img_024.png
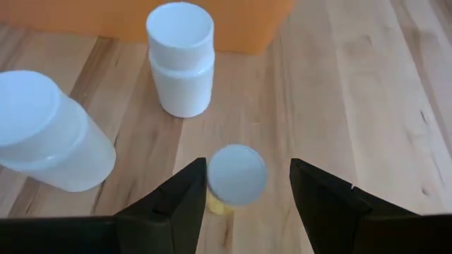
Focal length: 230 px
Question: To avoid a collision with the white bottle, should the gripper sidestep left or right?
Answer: Right.

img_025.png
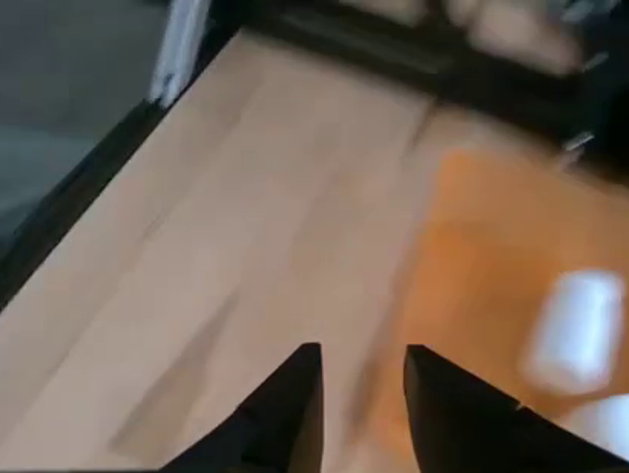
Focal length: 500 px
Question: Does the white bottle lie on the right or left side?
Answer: Right.

